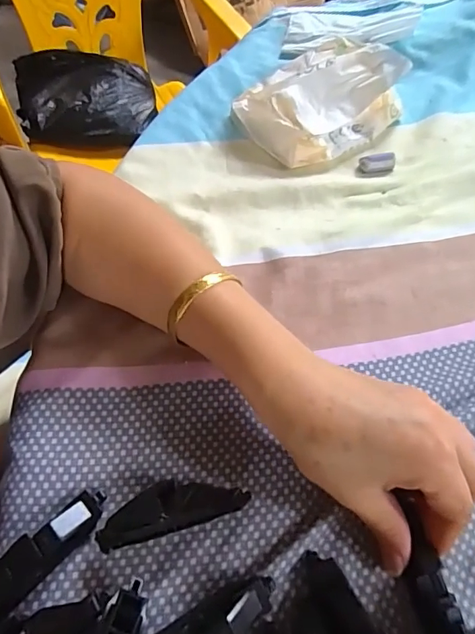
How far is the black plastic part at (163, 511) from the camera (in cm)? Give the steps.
Endpoints: (95, 539), (248, 491)
Real size: about 8.5 cm
Size in the image = sqrt((248 - 95)^2 + (539 - 491)^2) = 160 px
Focal length: about 470 px
Distance from the camera = focal length * real size / size in the image = 470 * 8.5 / 160 = 25.0 cm
